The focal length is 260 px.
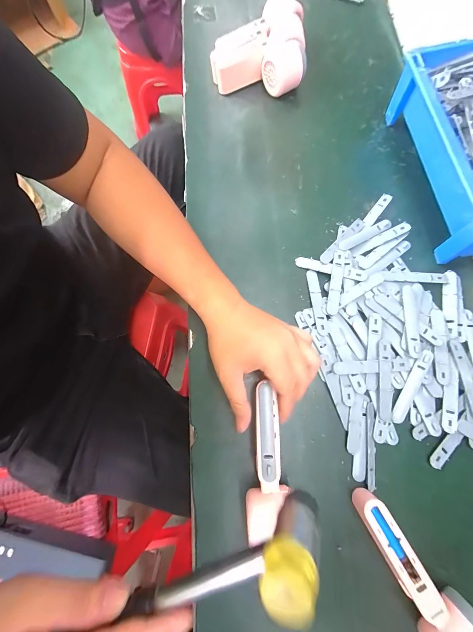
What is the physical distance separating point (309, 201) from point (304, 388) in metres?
0.288

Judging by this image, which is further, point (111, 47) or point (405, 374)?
point (111, 47)

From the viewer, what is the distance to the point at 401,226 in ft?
1.212

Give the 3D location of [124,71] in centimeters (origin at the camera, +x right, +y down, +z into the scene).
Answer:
(-45.3, -99.0, 103.4)

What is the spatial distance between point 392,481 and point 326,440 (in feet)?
0.277

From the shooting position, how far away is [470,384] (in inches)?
12.25

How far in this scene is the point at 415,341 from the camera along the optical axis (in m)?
0.314

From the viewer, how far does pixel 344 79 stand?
0.474 meters

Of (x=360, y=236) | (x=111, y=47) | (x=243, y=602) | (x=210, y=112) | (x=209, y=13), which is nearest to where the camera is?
(x=243, y=602)

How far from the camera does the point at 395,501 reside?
0.956 feet

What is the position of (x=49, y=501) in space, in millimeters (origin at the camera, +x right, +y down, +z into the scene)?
(-376, 372, 513)

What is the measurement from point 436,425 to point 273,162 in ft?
1.427

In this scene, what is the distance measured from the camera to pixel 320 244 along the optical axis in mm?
374

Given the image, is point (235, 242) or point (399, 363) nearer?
point (399, 363)

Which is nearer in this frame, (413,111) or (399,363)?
(399,363)

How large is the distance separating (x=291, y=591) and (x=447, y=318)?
36.1cm

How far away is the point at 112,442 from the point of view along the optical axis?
14.73 inches

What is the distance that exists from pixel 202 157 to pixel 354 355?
38.7cm

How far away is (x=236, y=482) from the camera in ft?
0.947

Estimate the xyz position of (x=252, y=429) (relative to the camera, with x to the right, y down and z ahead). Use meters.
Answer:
(0.019, 0.136, 0.306)

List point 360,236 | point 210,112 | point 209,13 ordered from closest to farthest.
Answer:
point 360,236 → point 210,112 → point 209,13

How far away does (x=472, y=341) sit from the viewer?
12.91 inches

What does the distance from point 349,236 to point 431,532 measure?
14.46 inches
